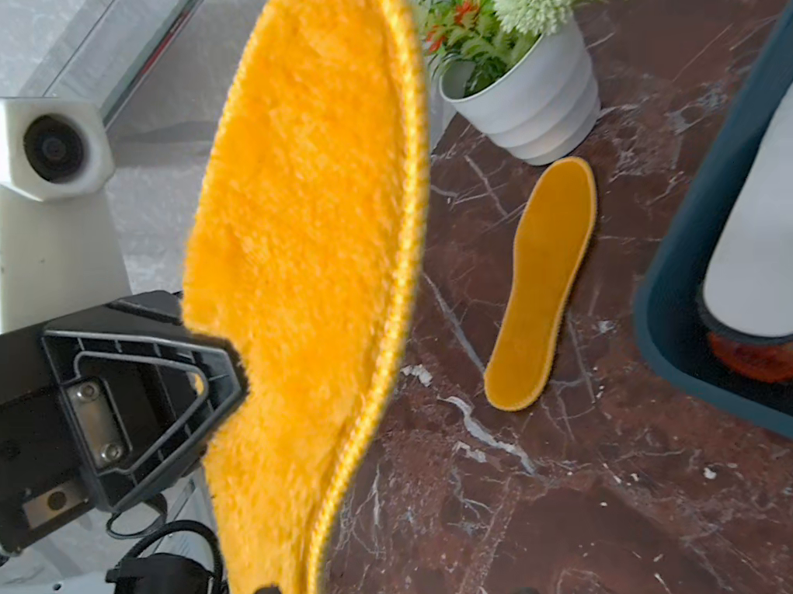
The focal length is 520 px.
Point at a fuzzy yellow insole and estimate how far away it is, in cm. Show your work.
Position in the image: (558, 218)
Endpoints: (501, 408), (576, 157)
Size in the image = sqrt((576 - 501)^2 + (408 - 157)^2) = 262 px
Real size ≈ 23.4 cm
Depth = focal length * real size / size in the image = 520 * 23.4 / 262 = 46.4 cm
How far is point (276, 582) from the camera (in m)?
0.147
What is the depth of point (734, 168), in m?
0.318
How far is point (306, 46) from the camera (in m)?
0.122
